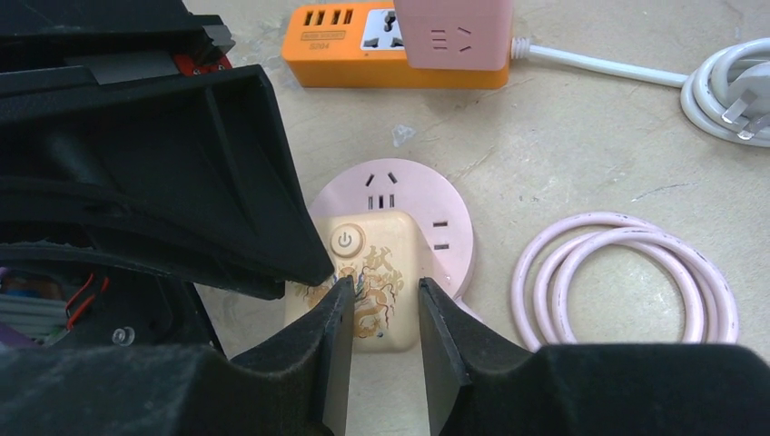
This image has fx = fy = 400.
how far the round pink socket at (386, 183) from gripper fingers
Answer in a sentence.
Measured from the fingertips, the round pink socket is 96 millimetres away.
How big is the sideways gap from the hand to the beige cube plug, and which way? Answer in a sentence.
Measured left/right from the fingertips, the beige cube plug sits 5 millimetres to the left.
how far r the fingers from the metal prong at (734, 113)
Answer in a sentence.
The separation between the fingertips and the metal prong at (734, 113) measures 209 millimetres.
